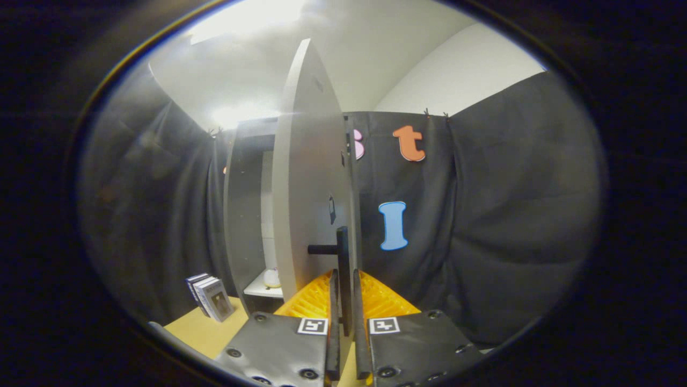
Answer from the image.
Input: Guess how far the surface at [265, 171] is from the lens. (Unit: centimetres)
Output: Close to 72.6 centimetres.
Input: Guess how far the surface at [211, 149] is from the lens. (Unit: centimetres)
Output: Close to 92.7 centimetres.
Input: Guess how far the surface at [267, 211] is from the lens. (Unit: centimetres)
Output: Close to 70.6 centimetres.
